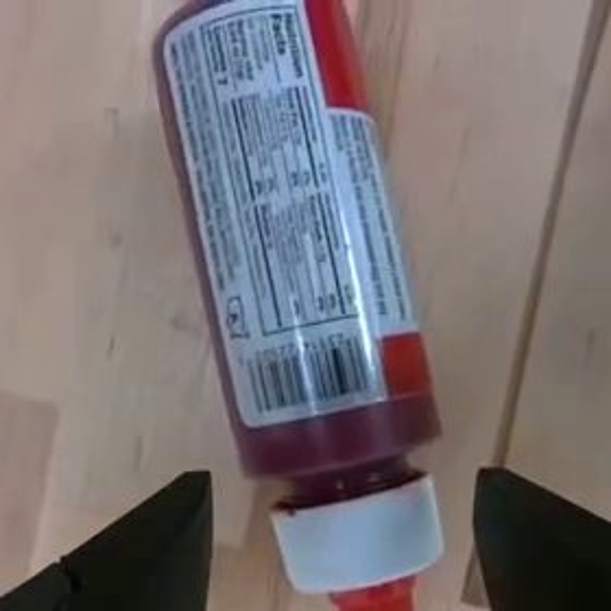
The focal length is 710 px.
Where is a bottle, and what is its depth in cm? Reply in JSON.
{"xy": [260, 79], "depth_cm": 11.0}
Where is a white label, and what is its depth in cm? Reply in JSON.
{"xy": [284, 164], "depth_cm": 11.0}
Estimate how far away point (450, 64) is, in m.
0.138
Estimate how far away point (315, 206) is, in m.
0.110
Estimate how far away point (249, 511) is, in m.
0.145
